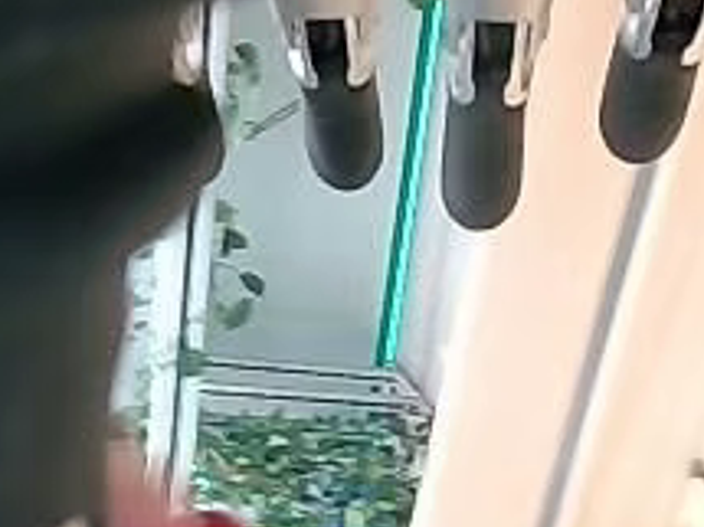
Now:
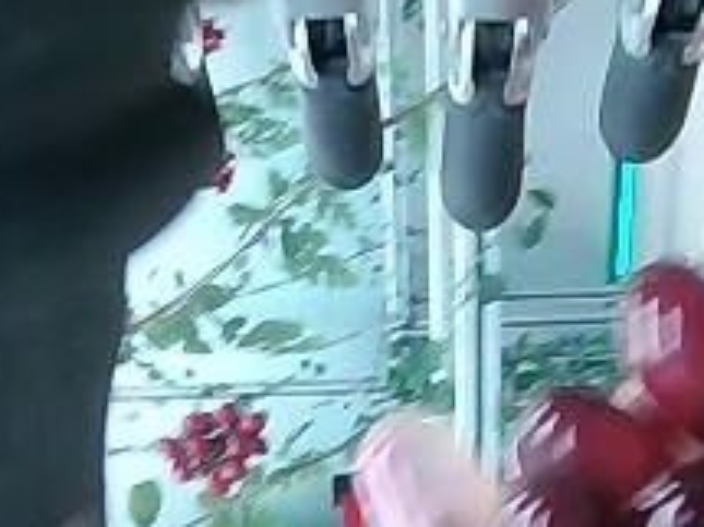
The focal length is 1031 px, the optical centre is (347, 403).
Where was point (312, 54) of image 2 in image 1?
on the gripper
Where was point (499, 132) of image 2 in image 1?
on the gripper
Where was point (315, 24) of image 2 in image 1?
on the gripper
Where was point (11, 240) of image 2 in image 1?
on the gripper
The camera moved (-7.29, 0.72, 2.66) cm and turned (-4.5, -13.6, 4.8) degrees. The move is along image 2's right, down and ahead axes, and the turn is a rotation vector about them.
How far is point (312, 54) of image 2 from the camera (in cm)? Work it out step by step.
In image 1: it moves with the camera, so can't triangulate
Depth ≈ 16.9 cm
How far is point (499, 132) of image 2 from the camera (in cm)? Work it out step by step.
In image 1: it moves with the camera, so can't triangulate
Depth ≈ 17.4 cm
